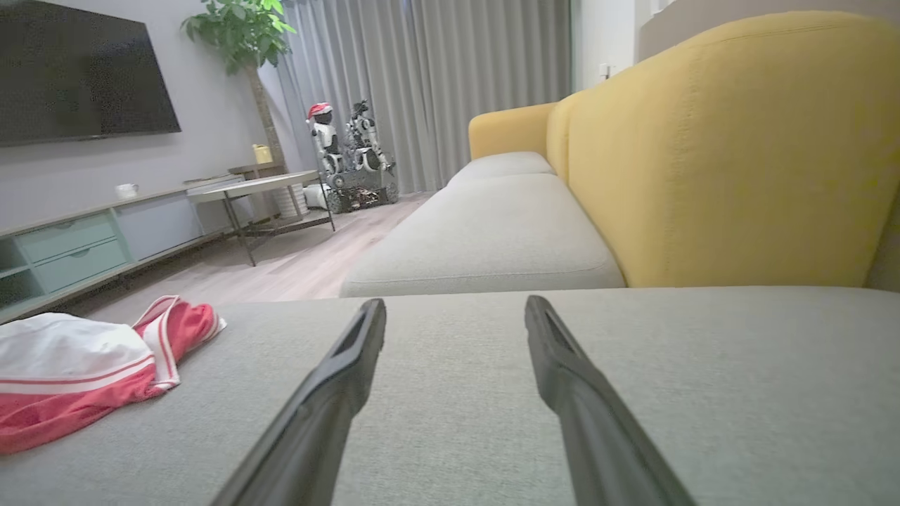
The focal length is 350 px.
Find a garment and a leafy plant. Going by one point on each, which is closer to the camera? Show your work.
Garment: at (82, 366), depth ≈ 34.9 cm
Leafy plant: at (242, 27), depth ≈ 272.1 cm
Depths: 34.9 < 272.1
Closer: garment
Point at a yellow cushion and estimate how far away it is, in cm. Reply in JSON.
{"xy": [735, 141], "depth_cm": 42.4}
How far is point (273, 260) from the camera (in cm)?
212.6
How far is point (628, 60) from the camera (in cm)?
157.5
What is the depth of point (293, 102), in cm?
374.7
